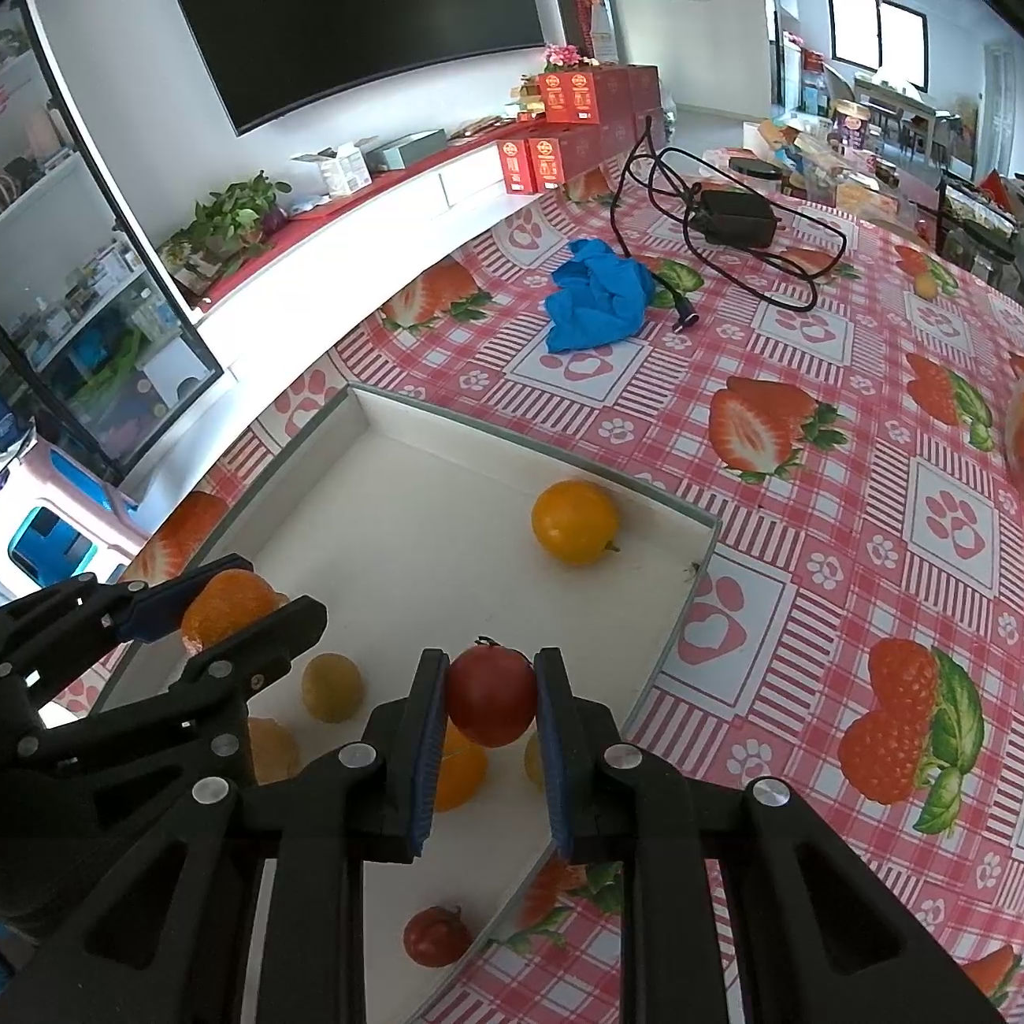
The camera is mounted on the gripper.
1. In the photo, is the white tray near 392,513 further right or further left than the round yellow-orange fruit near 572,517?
left
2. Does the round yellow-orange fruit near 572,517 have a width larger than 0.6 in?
yes
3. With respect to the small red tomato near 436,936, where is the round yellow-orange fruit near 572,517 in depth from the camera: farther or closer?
farther
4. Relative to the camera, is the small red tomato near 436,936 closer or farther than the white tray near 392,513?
closer
